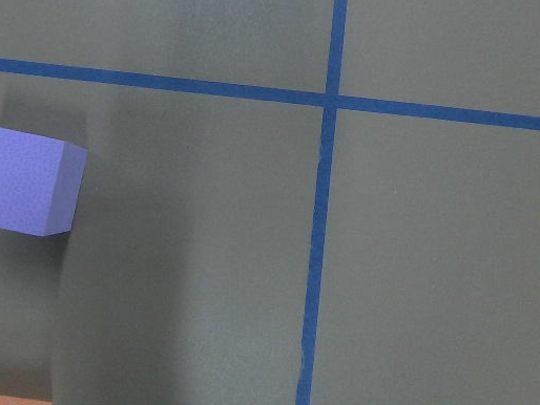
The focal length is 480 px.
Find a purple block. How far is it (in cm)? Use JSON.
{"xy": [20, 178], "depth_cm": 29.8}
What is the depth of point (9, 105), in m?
0.363
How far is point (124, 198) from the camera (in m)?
0.357
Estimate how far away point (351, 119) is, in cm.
36.1
